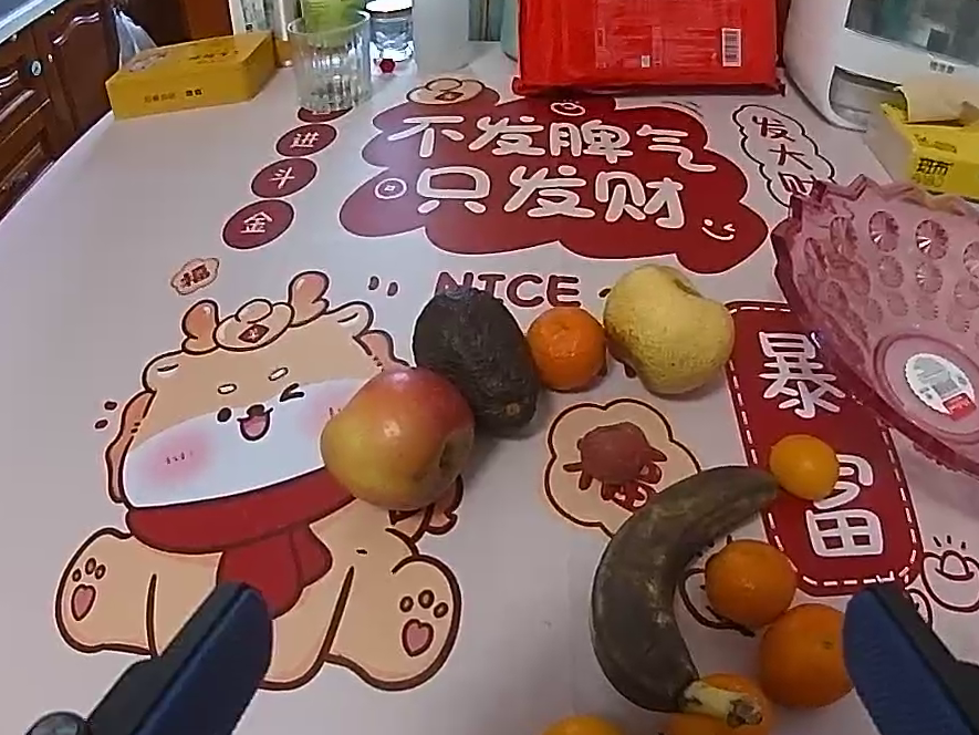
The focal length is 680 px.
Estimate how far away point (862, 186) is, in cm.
42.8
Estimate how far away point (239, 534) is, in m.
0.303
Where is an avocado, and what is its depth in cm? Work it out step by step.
Position in the image: (464, 338)
Opposite edges: (429, 301), (535, 411)
Span in the image = sqrt((535 - 429)^2 + (411 - 301)^2) = 153 px
Real span ≈ 7.7 cm
Depth = focal length * real span / span in the image = 680 * 7.7 / 153 = 34.2 cm
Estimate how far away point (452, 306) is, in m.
0.336
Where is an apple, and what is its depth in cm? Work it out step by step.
Position in the image: (396, 447)
Opposite edges: (350, 492), (455, 386)
Span in the image = sqrt((455 - 350)^2 + (492 - 386)^2) = 149 px
Real span ≈ 6.6 cm
Depth = focal length * real span / span in the image = 680 * 6.6 / 149 = 30.1 cm
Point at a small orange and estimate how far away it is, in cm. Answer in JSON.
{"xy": [802, 668], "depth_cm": 24.4}
